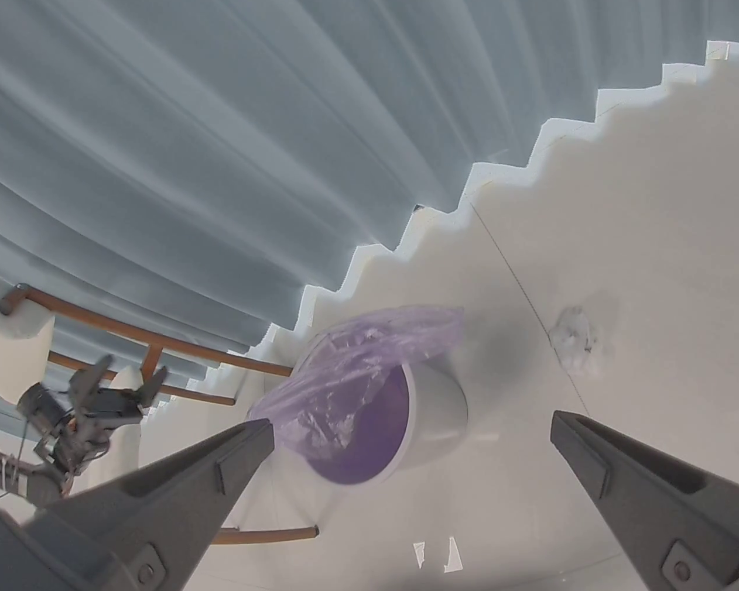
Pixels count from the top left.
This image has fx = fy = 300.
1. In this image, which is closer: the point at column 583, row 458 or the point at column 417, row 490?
The point at column 583, row 458
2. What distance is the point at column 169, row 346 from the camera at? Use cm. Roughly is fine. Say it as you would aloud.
Fifty-nine centimetres
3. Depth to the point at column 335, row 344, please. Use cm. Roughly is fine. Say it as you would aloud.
Forty-six centimetres
